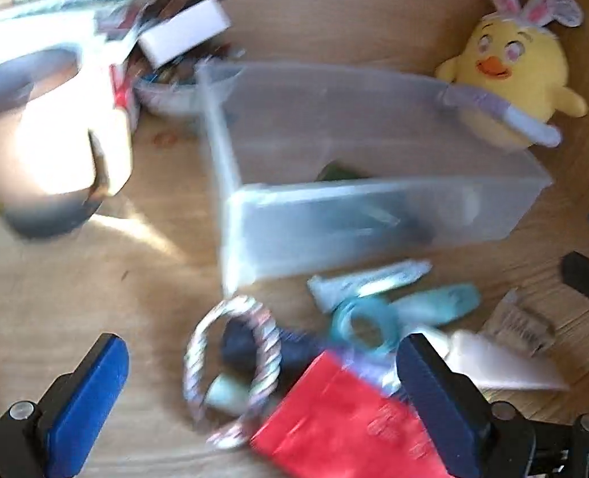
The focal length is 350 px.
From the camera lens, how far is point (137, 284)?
0.649 ft

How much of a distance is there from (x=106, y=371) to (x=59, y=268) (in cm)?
14.7

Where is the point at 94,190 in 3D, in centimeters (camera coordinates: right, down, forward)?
(-13.3, -3.3, 20.6)

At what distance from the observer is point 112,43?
0.211 m

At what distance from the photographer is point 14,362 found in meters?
0.145

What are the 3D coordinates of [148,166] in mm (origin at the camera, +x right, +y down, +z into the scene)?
(-120, -61, 270)

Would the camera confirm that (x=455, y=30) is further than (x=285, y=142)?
Yes

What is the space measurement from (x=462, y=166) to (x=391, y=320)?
220 millimetres

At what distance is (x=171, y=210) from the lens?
0.242 m

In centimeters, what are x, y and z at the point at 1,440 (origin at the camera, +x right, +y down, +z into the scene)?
(-6.1, 4.4, 4.6)

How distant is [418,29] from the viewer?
1.245ft

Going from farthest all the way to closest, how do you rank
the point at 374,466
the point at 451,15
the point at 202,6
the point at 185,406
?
the point at 451,15 → the point at 202,6 → the point at 185,406 → the point at 374,466

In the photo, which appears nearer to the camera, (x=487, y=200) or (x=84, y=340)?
(x=84, y=340)

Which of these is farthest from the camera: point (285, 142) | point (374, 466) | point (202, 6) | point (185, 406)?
point (285, 142)

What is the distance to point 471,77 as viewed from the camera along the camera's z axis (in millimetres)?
357

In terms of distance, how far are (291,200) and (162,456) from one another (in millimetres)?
138

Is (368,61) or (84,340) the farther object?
(368,61)

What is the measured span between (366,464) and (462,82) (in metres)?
0.428

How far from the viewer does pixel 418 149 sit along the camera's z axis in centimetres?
35.3

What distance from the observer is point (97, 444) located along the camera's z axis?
5.15 inches

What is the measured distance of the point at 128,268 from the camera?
0.203 m

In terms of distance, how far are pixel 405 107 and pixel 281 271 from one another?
0.230 m

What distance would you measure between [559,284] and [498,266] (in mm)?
80
